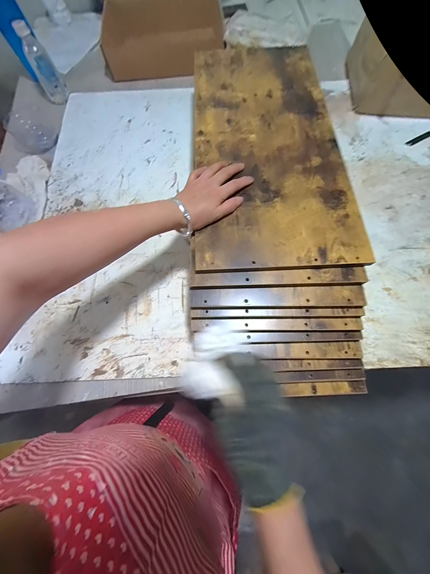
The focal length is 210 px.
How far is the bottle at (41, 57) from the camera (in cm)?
56.8
